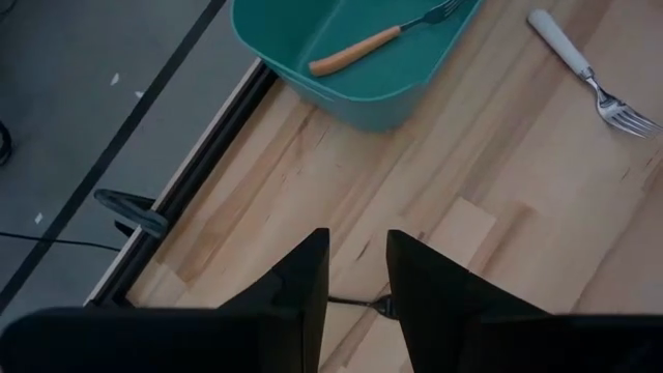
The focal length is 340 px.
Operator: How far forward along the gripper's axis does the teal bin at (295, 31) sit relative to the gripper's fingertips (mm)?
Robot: About 317 mm, forward only.
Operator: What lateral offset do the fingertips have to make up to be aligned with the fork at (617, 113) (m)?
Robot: Roughly 0.265 m right for the fork at (617, 113).
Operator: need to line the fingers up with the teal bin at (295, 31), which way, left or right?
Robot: Pretty sure it's left.
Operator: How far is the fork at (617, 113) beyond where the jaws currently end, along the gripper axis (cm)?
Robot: Something like 23.2 cm.
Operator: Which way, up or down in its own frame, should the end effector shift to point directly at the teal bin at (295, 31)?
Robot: It's up in the gripper's frame.
